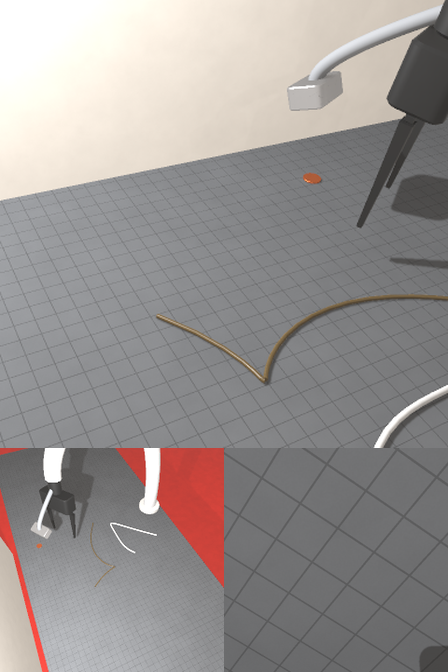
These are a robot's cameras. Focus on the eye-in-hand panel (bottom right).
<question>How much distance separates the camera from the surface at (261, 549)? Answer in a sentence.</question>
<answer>I'd say 5 inches.</answer>
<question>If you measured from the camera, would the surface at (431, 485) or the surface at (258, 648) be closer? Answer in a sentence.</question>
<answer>The nearer one is the surface at (431, 485).</answer>
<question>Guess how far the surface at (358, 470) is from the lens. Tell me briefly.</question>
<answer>5 inches from the camera.</answer>
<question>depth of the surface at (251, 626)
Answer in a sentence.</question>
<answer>It's about 6 inches away.</answer>
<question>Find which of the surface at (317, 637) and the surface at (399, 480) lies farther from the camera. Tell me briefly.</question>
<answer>the surface at (317, 637)</answer>
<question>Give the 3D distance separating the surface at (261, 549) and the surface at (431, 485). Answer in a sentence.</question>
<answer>The distance is about 3 inches.</answer>
